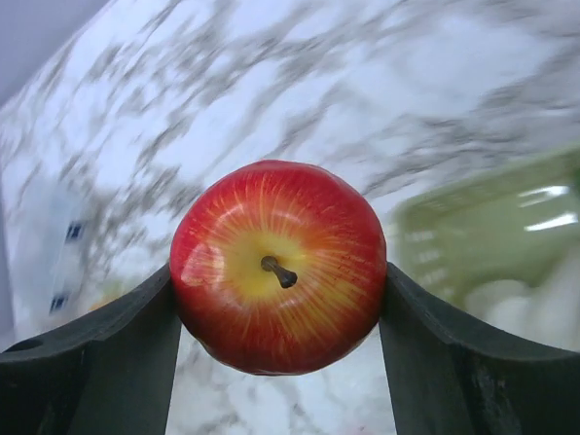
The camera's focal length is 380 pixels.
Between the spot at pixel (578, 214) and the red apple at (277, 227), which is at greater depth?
The spot at pixel (578, 214).
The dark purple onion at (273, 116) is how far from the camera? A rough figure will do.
There isn't a dark purple onion in this view.
